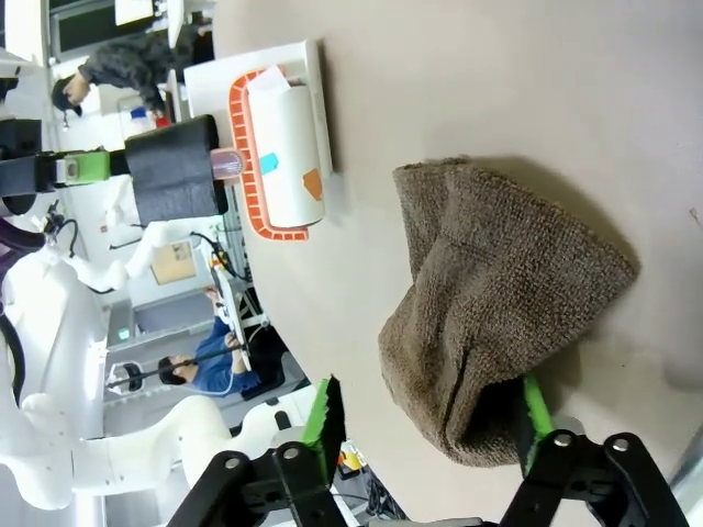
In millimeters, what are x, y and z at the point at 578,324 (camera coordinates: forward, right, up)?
(111, 73, -15)

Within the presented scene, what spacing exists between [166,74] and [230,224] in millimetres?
838

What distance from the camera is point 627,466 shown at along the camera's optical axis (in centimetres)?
6.9

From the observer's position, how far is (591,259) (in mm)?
108

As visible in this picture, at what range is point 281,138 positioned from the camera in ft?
0.865

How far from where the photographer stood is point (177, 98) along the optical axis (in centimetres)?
161.2

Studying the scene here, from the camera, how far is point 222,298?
2416 mm

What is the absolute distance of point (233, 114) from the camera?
0.267 meters

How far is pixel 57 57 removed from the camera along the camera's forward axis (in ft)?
12.412

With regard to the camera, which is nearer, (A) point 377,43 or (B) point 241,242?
(A) point 377,43

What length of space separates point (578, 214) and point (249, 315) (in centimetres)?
228.8

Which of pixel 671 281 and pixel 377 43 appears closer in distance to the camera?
pixel 671 281

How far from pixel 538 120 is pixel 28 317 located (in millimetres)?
3887

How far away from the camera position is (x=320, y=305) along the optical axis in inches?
16.84

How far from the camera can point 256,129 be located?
10.46 inches

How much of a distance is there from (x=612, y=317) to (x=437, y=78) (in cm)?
12.9

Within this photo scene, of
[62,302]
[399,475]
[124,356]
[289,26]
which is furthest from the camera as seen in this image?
[124,356]

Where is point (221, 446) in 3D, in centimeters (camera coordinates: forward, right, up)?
(64.8, -22.1, -30.4)

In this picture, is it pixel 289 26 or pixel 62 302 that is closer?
pixel 289 26

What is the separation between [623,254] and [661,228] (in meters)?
0.018

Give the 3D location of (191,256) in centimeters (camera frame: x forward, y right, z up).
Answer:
(285.3, -115.1, 14.4)

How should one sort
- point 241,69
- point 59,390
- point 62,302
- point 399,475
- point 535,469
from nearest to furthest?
point 535,469
point 241,69
point 399,475
point 59,390
point 62,302
